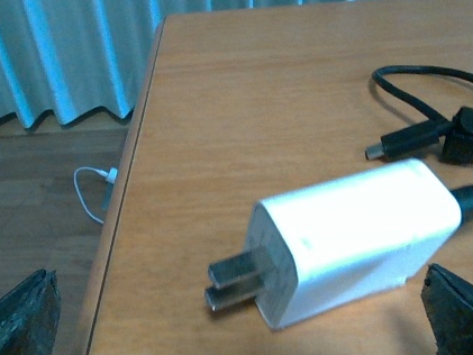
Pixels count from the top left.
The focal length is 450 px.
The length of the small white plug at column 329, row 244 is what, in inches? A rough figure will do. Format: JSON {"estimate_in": 3}
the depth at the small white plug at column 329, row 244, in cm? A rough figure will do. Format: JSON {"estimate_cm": 10}
